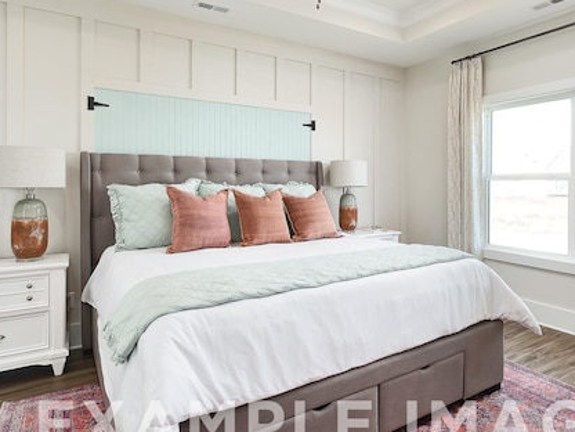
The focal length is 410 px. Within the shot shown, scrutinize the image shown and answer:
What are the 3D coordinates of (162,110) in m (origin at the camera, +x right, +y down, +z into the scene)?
(-1.04, -0.90, 3.55)

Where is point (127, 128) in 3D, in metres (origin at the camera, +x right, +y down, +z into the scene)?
(-1.27, -0.72, 3.45)

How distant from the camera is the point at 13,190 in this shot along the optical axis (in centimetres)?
316

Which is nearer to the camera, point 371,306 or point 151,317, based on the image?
point 151,317

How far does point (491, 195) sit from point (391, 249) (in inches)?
86.3

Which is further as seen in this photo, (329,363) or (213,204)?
(213,204)

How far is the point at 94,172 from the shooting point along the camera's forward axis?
10.7 feet

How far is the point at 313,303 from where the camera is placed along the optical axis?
175 centimetres

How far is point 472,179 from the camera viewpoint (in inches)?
154

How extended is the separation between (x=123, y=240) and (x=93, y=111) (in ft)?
3.70

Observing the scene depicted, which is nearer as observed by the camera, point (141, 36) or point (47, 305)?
point (47, 305)

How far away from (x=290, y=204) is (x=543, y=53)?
8.67 feet

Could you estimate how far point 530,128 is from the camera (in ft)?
12.0

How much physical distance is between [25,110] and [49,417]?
2.08m

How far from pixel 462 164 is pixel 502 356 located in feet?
7.40

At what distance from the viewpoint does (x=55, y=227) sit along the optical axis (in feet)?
10.8

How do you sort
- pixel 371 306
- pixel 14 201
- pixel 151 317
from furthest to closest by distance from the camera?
1. pixel 14 201
2. pixel 371 306
3. pixel 151 317

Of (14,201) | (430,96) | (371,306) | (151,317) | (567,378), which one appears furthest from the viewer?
(430,96)

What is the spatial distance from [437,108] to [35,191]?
393 cm

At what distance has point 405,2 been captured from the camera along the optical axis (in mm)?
3633

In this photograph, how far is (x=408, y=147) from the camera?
4.93 m

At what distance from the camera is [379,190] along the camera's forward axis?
4.82 m

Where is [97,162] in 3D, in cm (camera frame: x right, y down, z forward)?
(-142, -41, 327)
